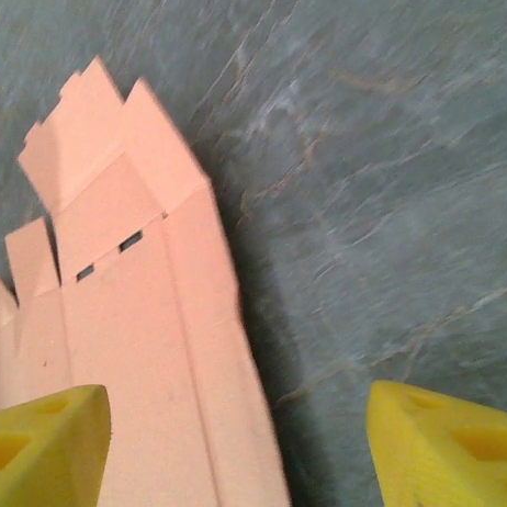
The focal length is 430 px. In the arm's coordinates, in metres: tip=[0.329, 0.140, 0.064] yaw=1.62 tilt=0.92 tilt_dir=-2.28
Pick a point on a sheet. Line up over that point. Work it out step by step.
Sheet: at (132, 310)
Going straight down, the gripper lands at: (346, 373)
Error right in the image ≈ -0.102 m
Error up in the image ≈ 0.016 m
Image right, in the arm's axes = (cos(yaw), sin(yaw)) = (cos(1.62), sin(1.62)) = (-0.049, 0.999)
Image up, in the arm's axes = (-sin(yaw), cos(yaw)) = (-0.999, -0.049)
Move = error right × image right + error up × image up = -0.102 × (-0.049, 0.999) + 0.016 × (-0.999, -0.049) = (-0.011, -0.103) m
Target = tip + move = (0.329, 0.140) + (-0.011, -0.103) = (0.318, 0.037) m
Length of the move = √((-0.011)² + (-0.103)²) = 0.104 m
Lined up before moving (within 0.02 m)? 0.104 ≥ 0.02, so no
